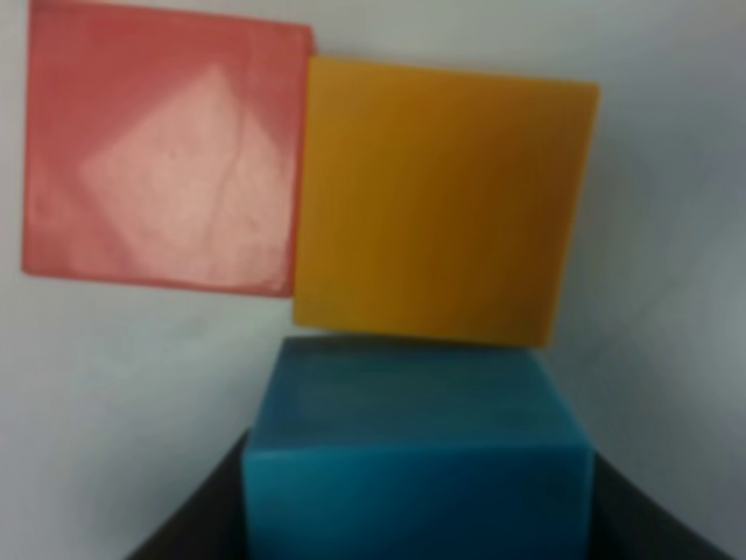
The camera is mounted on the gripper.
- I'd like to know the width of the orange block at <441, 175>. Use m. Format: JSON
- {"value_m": 0.04}
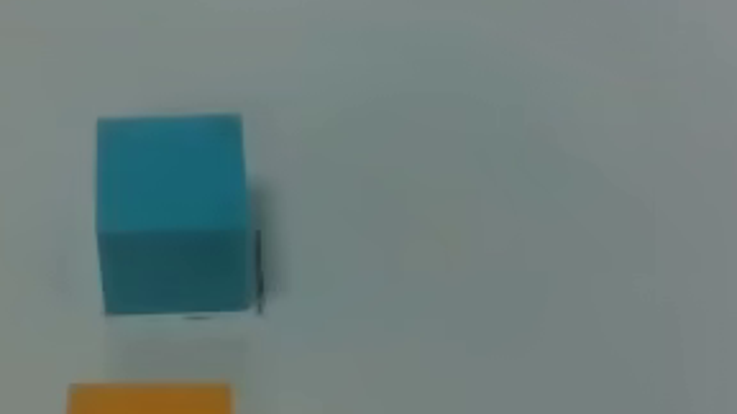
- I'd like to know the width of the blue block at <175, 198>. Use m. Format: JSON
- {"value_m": 0.04}
